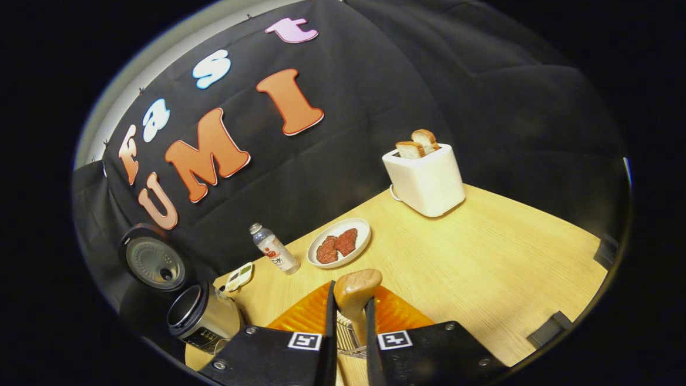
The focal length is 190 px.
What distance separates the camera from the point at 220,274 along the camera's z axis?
81.9cm

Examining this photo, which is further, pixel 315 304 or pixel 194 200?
pixel 194 200

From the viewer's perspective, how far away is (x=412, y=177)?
1.290ft

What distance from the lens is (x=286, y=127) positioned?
2.027 feet

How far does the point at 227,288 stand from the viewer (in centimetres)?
57.5

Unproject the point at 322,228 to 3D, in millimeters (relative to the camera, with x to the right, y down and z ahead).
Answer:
(-77, 153, 702)

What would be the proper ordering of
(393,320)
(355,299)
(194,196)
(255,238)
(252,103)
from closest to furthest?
(393,320), (355,299), (255,238), (252,103), (194,196)

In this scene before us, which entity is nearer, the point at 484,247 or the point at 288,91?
the point at 484,247

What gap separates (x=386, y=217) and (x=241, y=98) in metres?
0.70

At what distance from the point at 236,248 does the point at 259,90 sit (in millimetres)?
752

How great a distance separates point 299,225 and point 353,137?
0.44 m

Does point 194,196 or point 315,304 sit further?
point 194,196

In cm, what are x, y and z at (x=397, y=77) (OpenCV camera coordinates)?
(22.0, -53.8, 61.8)

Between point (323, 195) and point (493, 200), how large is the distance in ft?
1.86

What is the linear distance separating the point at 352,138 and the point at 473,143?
0.49 m

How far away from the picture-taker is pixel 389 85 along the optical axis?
0.63m

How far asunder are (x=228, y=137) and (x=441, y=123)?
87.5cm

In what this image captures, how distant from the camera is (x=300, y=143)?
2.115ft

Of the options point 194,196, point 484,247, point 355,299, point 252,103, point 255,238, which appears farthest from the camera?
point 194,196

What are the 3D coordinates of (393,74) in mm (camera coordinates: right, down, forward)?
(203, -553, 612)

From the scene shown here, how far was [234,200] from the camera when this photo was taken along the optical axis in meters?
0.67

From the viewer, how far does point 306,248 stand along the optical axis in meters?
0.61

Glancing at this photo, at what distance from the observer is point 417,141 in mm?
407
